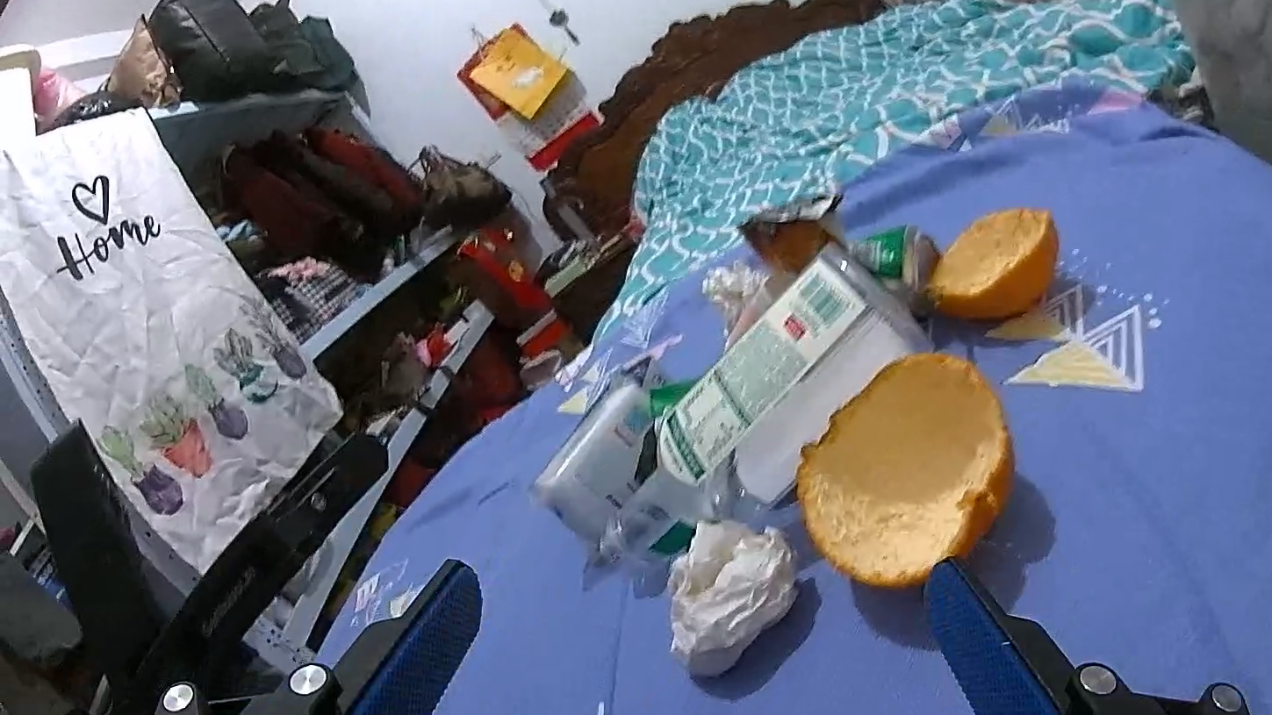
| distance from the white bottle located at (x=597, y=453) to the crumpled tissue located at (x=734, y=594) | 6.2 inches |
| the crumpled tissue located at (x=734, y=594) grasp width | 2.7 inches |
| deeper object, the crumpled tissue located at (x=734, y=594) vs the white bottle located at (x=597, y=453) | The white bottle |
